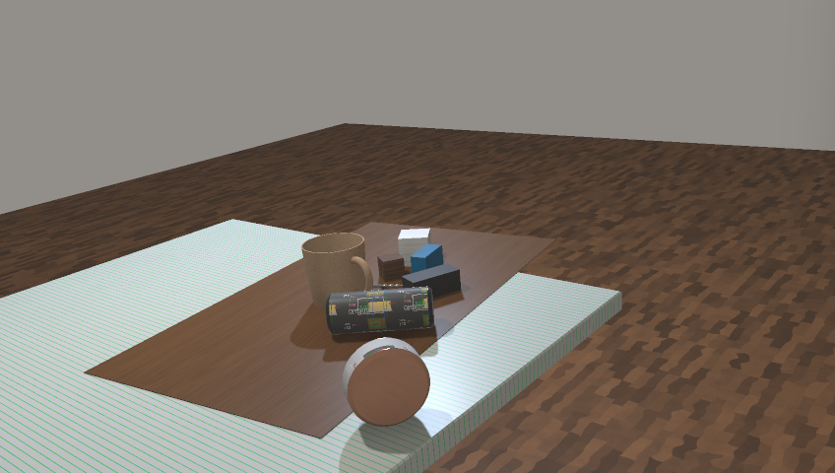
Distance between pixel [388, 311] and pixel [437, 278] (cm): 13.9cm
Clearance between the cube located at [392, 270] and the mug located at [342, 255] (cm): 4.1cm
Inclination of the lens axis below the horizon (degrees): 18 deg
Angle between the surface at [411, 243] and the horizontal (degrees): 88 deg
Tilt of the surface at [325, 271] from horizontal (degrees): 86 deg
